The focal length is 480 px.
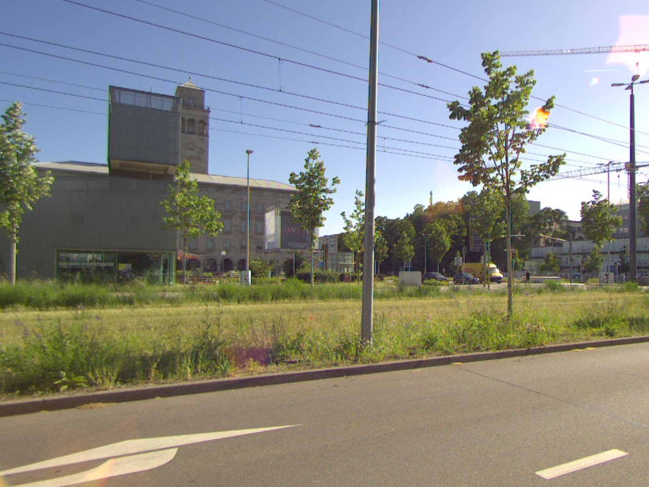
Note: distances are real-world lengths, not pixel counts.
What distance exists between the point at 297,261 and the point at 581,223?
34.0 meters

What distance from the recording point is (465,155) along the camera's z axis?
10.0 metres

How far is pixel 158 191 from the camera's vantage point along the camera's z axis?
35.9 m

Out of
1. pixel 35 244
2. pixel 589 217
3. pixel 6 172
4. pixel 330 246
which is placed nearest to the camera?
pixel 6 172

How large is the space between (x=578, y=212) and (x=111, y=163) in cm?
3319

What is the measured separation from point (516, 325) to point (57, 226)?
32223mm

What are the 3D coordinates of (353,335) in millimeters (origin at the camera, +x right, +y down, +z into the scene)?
(481, 1440, 7795)

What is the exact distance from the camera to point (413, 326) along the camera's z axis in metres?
9.20

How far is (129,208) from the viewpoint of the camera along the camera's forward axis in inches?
1381

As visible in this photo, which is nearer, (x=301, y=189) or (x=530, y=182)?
(x=530, y=182)

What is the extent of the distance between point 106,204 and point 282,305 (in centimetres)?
2534

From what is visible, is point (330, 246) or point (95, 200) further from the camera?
point (330, 246)

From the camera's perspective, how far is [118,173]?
1502 inches

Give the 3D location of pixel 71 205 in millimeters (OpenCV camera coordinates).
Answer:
(-16684, -2367, 33822)

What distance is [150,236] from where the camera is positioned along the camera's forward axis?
35.5 m

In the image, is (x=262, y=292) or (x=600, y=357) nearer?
(x=600, y=357)

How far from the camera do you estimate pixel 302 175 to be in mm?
19955

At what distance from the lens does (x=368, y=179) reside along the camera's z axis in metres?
7.30

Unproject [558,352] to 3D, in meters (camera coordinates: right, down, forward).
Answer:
(3.79, 1.70, 7.40)

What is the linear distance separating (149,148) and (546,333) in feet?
107

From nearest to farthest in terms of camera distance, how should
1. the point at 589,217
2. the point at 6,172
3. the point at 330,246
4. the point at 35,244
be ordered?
the point at 6,172 → the point at 589,217 → the point at 35,244 → the point at 330,246

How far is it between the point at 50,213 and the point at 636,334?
113 ft

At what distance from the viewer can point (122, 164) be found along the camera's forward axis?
38.3 meters
